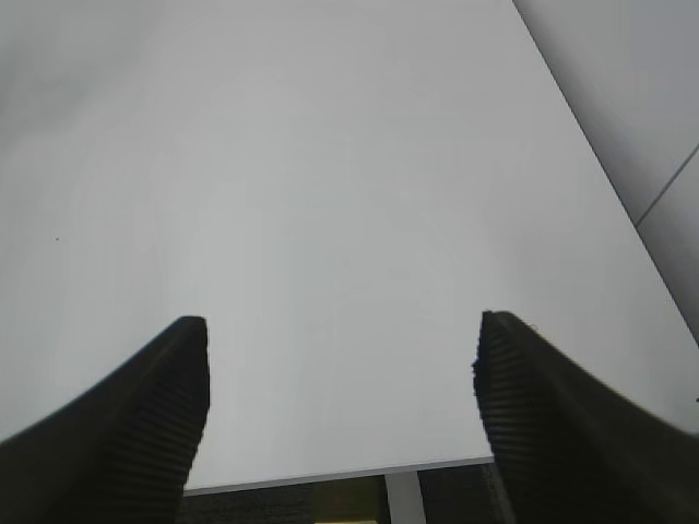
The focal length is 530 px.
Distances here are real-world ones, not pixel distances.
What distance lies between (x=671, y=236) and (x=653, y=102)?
11.5 centimetres

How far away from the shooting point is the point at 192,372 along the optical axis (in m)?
0.107

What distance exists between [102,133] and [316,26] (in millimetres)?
255

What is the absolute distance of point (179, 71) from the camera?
0.530m

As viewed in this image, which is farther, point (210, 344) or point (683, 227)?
point (683, 227)

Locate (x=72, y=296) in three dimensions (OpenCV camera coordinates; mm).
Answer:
(-196, 38, 379)

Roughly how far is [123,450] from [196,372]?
0.103ft

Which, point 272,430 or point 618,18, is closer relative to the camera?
point 272,430

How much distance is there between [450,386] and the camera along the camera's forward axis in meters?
0.353

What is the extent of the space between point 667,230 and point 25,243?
1.695 feet

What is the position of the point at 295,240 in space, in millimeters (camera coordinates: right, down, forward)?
(-44, -1, 417)

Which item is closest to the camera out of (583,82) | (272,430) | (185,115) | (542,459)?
(542,459)

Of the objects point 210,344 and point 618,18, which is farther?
point 618,18

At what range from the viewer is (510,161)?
0.479 metres

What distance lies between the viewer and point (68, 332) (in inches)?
14.29

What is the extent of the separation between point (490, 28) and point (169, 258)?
17.05 inches

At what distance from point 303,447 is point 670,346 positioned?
0.858 ft

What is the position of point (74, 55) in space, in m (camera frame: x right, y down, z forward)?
(-0.275, -0.185, 0.536)

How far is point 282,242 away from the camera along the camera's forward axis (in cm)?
41.5

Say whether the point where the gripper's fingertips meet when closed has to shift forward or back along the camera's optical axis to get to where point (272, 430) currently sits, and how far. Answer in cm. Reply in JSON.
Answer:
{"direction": "forward", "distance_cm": 21.1}

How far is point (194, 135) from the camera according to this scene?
478 mm

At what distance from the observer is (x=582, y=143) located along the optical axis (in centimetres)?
49.7

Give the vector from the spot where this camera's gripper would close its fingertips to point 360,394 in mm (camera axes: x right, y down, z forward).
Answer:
(7, 74, 226)

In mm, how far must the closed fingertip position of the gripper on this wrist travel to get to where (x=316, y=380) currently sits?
241

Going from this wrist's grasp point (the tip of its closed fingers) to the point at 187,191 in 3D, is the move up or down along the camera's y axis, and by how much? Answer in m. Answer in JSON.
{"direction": "up", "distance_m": 0.067}

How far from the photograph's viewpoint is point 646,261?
1.377ft

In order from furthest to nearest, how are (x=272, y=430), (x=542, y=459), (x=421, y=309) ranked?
(x=421, y=309), (x=272, y=430), (x=542, y=459)
